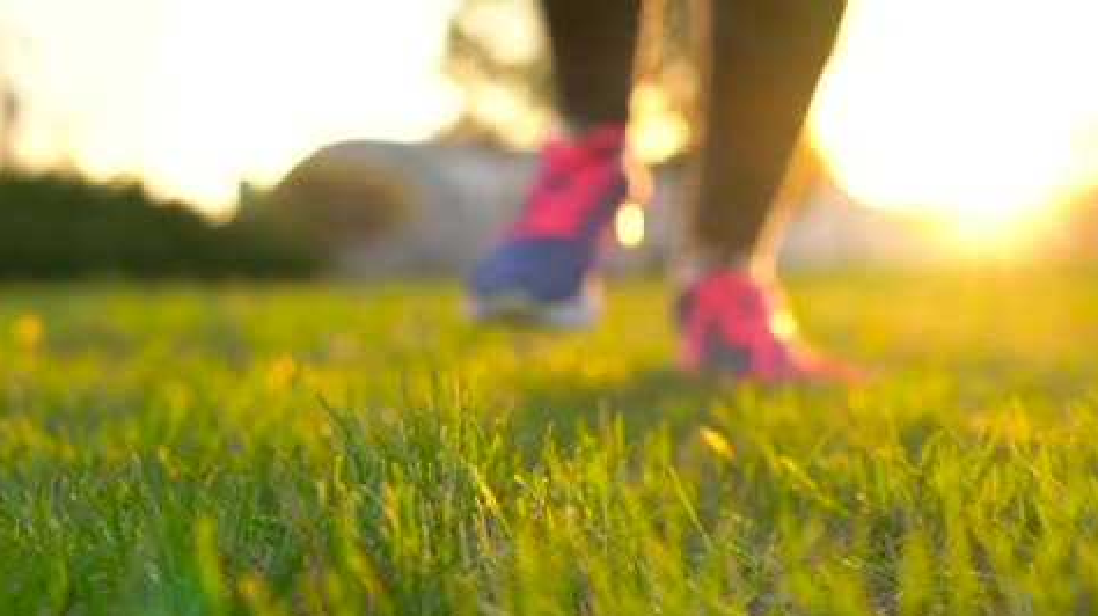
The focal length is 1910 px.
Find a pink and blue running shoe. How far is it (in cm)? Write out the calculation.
Position in the image: (554, 237)
Endpoints: (510, 320), (615, 126)
Span in pixels = sqrt((615 - 510)^2 + (320 - 126)^2) = 221 px
Physical span ≈ 19.4 cm
Distance from the camera = focal length * physical span / span in pixels = 1910 * 19.4 / 221 = 167.7 cm
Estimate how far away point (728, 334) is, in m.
1.512
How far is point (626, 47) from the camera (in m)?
1.536
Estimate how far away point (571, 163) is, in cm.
165.5
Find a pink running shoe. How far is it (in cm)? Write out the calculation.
Position in the image: (747, 332)
Endpoints: (677, 299), (858, 383)
Span in pixels = sqrt((858 - 677)^2 + (383 - 299)^2) = 200 px
Physical span ≈ 15.8 cm
Distance from the camera = focal length * physical span / span in pixels = 1910 * 15.8 / 200 = 150.9 cm
